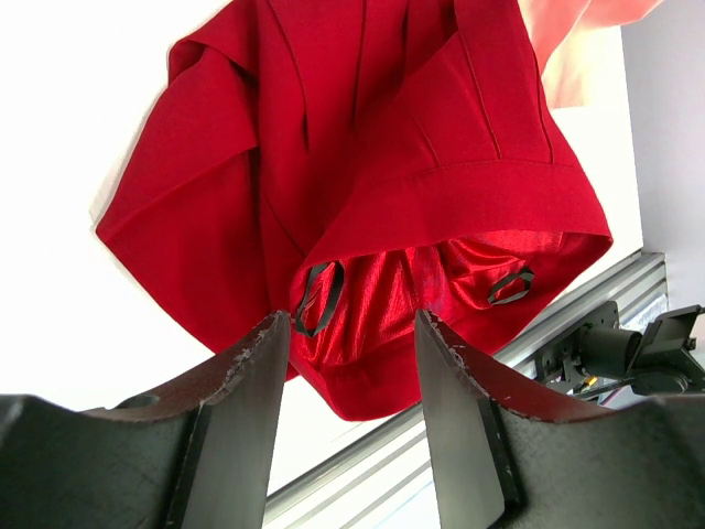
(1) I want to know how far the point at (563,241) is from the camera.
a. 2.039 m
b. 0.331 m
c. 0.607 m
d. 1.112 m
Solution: b
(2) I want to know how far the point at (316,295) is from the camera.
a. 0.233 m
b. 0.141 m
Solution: a
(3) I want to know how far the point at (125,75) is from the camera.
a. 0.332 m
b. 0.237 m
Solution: b
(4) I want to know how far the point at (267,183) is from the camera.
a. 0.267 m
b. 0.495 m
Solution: a
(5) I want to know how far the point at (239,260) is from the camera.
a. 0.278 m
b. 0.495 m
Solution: a
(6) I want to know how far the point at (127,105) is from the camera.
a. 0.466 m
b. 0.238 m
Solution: b
